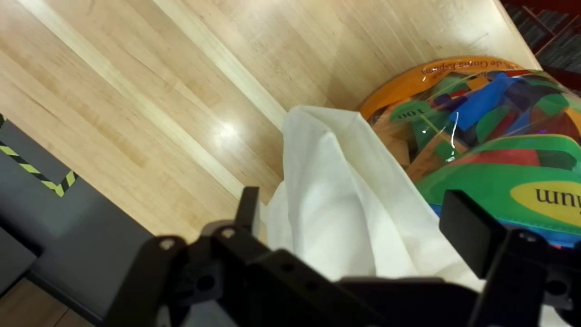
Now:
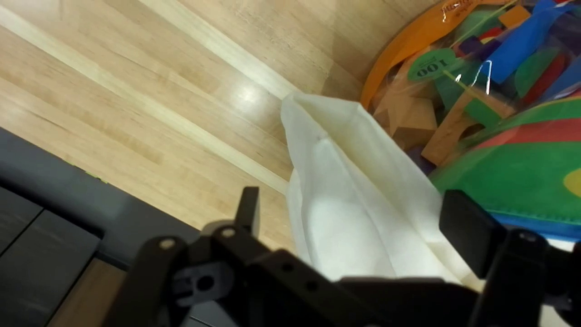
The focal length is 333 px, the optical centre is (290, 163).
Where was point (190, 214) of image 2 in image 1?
[160, 225]
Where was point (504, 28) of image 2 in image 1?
[470, 90]
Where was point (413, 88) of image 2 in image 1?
[393, 128]
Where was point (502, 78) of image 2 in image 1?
[467, 126]
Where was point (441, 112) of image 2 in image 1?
[414, 153]
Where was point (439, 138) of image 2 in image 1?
[411, 172]
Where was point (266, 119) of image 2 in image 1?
[257, 140]
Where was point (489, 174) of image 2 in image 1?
[454, 183]
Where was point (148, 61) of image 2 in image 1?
[159, 67]
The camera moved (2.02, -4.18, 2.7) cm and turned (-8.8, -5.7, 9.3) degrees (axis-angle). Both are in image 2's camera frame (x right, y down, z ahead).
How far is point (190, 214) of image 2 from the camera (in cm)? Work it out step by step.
Same point in image 1: (160, 225)
Lens distortion: small
With the camera's turn undone = (160, 225) rotated by (8.8, 5.7, -9.3) degrees = (206, 189)
Shift in y = 189 - 214 = -25 px
Pixels from centre = 189 - 163 = 26 px
Depth = (focal length * move down - pixels from centre * move ahead) / shift = (333 * (-4.18) - 26 * 2.7) / (-25) = (-1391.94 - 70.2) / (-25) = -1462.14 / (-25) = 58.5 cm
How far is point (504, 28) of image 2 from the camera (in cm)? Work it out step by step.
Same point in image 1: (470, 90)
Lens distortion: small
With the camera's turn undone = (470, 90) rotated by (8.8, 5.7, -9.3) degrees = (507, -8)
Shift in y = -8 - 28 = -36 px
Pixels from centre = -8 - 163 = -171 px
Depth = (focal length * move down - pixels from centre * move ahead) / shift = (333 * (-4.18) - (-171) * 2.7) / (-36) = (-1391.94 - (-461.7)) / (-36) = -930.24 / (-36) = 25.8 cm
